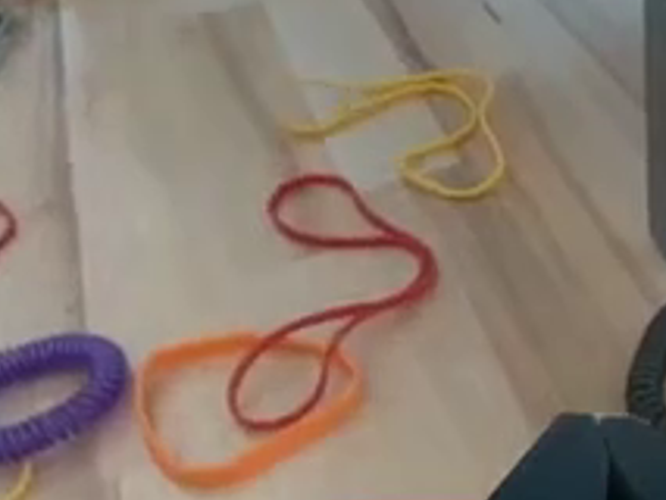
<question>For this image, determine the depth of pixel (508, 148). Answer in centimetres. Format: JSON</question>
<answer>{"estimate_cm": 36.4}</answer>
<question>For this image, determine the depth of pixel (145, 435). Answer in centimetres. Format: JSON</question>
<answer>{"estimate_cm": 29.1}</answer>
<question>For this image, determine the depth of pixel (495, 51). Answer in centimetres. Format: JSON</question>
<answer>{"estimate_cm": 42.1}</answer>
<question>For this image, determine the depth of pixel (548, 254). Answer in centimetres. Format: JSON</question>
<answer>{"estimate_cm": 31.5}</answer>
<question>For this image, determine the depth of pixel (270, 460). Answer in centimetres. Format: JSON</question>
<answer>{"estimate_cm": 27.5}</answer>
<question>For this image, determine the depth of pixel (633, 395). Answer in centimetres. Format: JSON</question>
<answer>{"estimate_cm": 25.4}</answer>
